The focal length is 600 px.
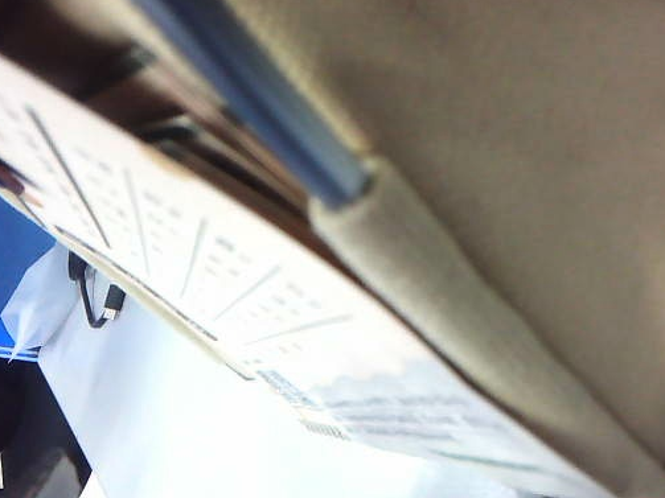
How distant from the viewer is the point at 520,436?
0.251ft

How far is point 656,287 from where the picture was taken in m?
0.08

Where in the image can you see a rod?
[212,54]

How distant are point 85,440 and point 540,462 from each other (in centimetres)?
39.1

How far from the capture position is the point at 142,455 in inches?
13.20

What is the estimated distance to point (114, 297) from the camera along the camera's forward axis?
1.369 feet

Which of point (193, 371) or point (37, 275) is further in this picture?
point (37, 275)

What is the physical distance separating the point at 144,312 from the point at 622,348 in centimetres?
34.1

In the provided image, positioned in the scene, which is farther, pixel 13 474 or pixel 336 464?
pixel 13 474

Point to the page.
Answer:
(185, 266)

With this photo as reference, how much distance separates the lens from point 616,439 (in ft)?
0.25

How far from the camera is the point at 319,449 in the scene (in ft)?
0.72

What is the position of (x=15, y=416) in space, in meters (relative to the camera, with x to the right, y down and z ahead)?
(-0.834, 0.441, 1.637)

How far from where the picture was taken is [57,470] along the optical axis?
0.297 feet

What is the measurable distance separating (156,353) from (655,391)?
12.14 inches

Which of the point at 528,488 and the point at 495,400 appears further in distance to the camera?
the point at 528,488

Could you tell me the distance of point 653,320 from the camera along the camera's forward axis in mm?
83

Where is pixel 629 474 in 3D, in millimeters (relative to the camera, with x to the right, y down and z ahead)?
(39, 29, 79)

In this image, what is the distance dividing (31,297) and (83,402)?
0.12 m
